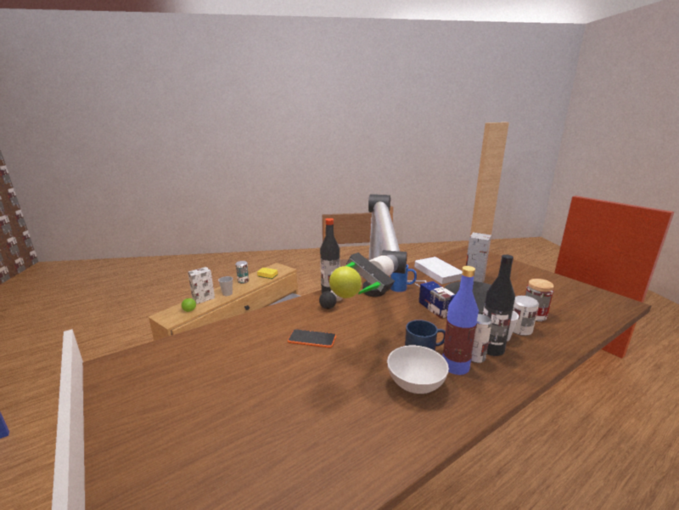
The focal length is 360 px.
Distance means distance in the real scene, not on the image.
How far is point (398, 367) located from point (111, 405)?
0.734 metres

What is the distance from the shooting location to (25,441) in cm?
188.6

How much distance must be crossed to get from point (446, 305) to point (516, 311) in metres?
0.216

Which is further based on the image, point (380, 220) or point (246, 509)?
point (380, 220)

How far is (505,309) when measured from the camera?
100.5 cm

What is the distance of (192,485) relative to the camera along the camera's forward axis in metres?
0.697

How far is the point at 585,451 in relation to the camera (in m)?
1.811

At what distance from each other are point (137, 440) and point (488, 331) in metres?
0.901

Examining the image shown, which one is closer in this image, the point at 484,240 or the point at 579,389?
the point at 484,240

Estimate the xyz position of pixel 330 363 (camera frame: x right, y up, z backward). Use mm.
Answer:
(-26, -311, -1035)

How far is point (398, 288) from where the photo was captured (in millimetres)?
1438

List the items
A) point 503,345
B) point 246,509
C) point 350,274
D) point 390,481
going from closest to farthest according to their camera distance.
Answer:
point 246,509 → point 390,481 → point 350,274 → point 503,345

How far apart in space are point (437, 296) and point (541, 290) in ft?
1.095

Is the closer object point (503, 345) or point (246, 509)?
point (246, 509)

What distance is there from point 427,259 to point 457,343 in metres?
0.756

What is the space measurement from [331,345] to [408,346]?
0.786ft

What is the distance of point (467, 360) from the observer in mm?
975

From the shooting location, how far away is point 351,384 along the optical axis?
37.55 inches

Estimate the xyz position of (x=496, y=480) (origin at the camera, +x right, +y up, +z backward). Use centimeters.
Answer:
(73.1, -104.6, -167.2)

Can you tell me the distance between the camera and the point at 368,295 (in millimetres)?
1407

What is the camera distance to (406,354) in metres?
1.007

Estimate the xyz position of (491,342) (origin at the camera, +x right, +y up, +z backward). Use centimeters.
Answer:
(44.4, -25.6, -105.0)

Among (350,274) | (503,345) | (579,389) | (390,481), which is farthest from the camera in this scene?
(579,389)
